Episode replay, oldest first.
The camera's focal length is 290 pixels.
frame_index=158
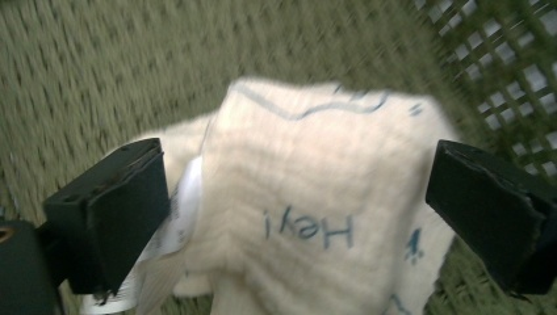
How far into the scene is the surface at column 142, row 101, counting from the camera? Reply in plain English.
The depth of the surface at column 142, row 101 is 0.159 meters.
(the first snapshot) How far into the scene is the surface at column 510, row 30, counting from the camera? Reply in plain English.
Along the camera's viewing axis, the surface at column 510, row 30 is 0.113 meters out.
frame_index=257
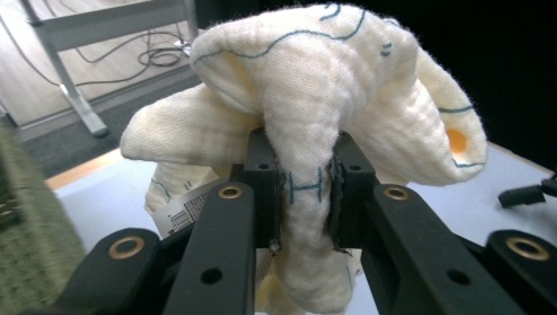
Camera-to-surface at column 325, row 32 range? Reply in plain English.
From the lens, the surface at column 325, row 32 is about 0.085 meters away.
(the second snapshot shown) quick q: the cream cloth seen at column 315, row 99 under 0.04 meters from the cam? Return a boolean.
false
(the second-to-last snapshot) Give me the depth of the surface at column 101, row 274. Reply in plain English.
Looking through the camera, the surface at column 101, row 274 is about 0.065 meters away.
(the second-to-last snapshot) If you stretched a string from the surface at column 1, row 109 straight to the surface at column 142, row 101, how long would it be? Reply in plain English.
Straight-line distance, the surface at column 1, row 109 to the surface at column 142, row 101: 0.082 meters.
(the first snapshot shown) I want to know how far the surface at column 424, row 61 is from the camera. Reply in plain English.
The range from the camera to the surface at column 424, row 61 is 0.155 meters.
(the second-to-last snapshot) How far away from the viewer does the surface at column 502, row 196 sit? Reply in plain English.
The distance between the lens and the surface at column 502, row 196 is 0.068 meters.
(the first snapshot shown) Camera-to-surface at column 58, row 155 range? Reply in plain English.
The range from the camera to the surface at column 58, row 155 is 0.156 meters.
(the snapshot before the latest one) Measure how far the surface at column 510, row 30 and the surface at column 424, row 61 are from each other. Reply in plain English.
The surface at column 510, row 30 and the surface at column 424, row 61 are 0.043 meters apart.
